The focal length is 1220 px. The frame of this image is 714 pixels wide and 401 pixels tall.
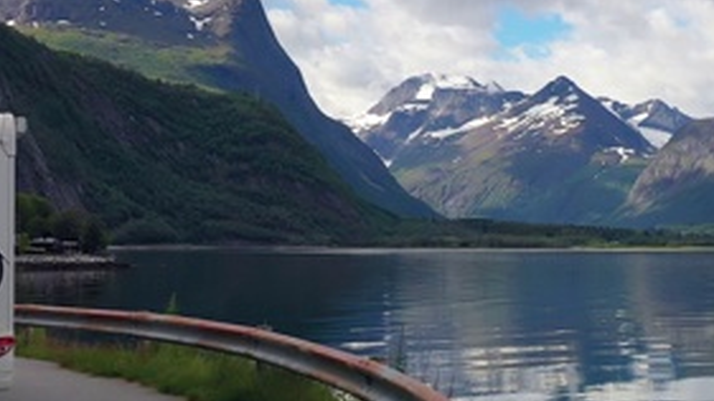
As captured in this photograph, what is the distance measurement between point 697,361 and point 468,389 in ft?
48.4

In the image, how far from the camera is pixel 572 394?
1512 inches

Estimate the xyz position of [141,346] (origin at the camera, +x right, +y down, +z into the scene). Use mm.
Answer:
(-4125, 2819, 24196)

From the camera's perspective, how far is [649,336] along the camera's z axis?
61.4 m

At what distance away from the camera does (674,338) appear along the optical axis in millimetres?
60011

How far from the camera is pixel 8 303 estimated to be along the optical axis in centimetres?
1463

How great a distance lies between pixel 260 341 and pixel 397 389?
17.6ft

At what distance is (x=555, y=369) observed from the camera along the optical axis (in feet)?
150

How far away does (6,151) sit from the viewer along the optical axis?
1494 cm

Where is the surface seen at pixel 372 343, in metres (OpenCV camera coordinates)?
(0.71, 6.28, 53.75)

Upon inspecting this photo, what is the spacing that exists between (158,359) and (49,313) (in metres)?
5.23

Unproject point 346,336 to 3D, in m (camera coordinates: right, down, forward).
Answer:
(-0.43, 6.36, 57.64)

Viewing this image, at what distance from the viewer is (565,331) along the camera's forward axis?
6425 centimetres

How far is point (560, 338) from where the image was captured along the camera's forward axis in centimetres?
5958

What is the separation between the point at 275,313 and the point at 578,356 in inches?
1003

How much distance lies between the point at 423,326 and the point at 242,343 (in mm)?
47943

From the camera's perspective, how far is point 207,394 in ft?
58.9

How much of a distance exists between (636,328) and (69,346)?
4549 centimetres
